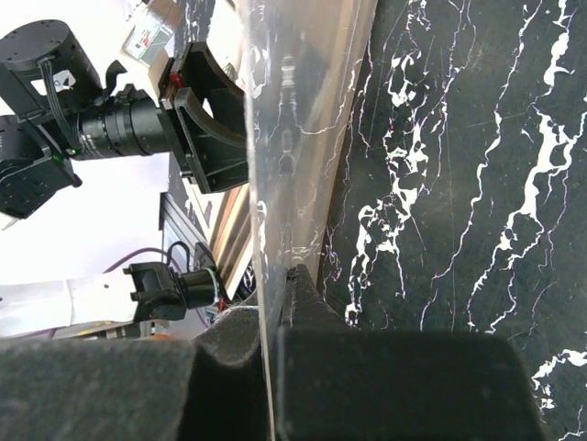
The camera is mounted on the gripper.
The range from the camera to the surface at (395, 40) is 327 millimetres.
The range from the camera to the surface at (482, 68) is 267 millimetres.
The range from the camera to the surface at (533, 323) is 255 millimetres.
